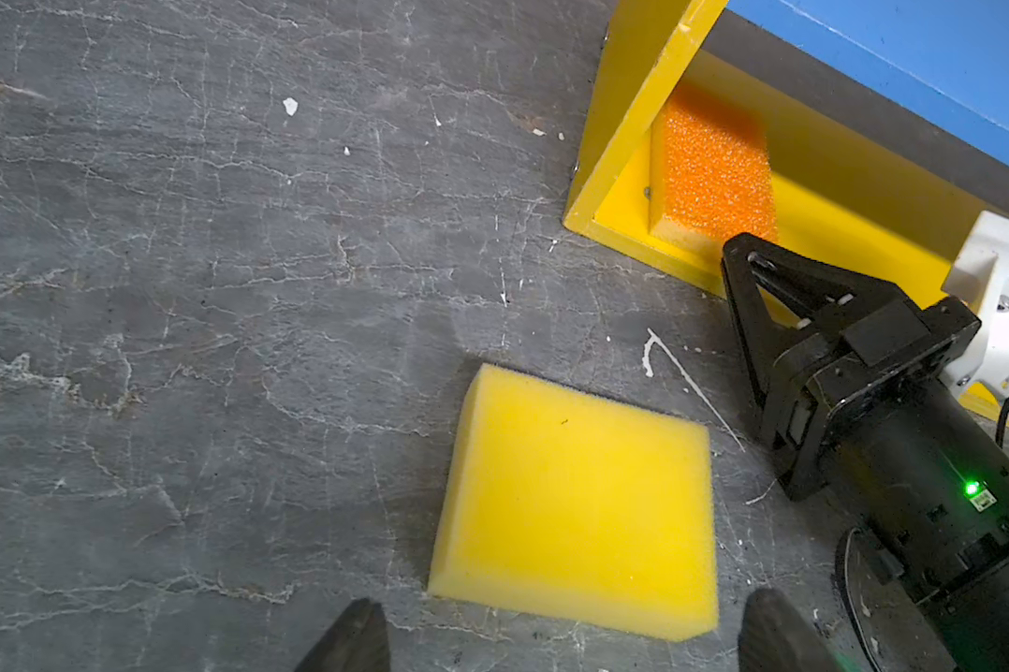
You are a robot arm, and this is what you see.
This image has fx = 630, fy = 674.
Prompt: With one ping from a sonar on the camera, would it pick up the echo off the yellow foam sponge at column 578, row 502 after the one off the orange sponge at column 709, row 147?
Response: no

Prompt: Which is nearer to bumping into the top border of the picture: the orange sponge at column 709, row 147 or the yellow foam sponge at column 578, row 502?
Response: the orange sponge

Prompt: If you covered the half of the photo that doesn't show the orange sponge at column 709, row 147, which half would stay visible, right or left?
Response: right

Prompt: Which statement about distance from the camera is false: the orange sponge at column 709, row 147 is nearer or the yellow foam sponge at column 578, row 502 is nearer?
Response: the orange sponge is nearer

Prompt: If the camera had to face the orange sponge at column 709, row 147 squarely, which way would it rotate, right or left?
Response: right

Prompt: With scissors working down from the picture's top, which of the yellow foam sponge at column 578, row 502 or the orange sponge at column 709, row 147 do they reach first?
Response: the orange sponge

